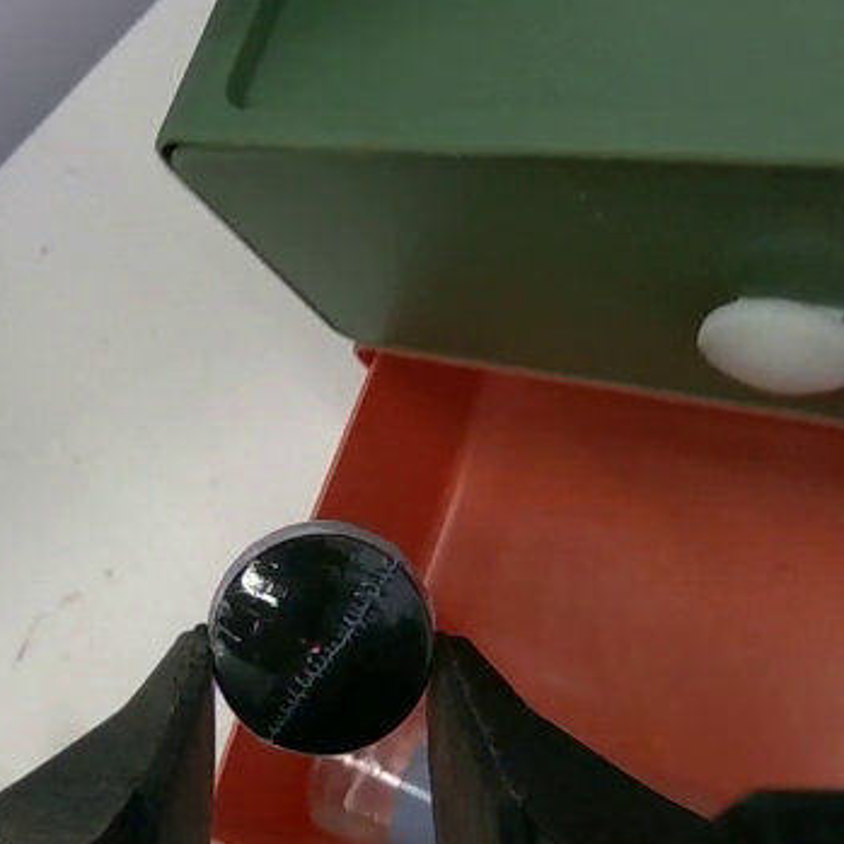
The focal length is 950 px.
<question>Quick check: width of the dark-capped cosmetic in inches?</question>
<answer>1.2</answer>
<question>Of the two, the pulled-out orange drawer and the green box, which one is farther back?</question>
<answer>pulled-out orange drawer</answer>
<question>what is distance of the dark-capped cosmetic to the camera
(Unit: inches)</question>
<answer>5.0</answer>
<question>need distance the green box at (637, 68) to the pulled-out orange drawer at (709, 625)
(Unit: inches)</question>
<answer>5.6</answer>
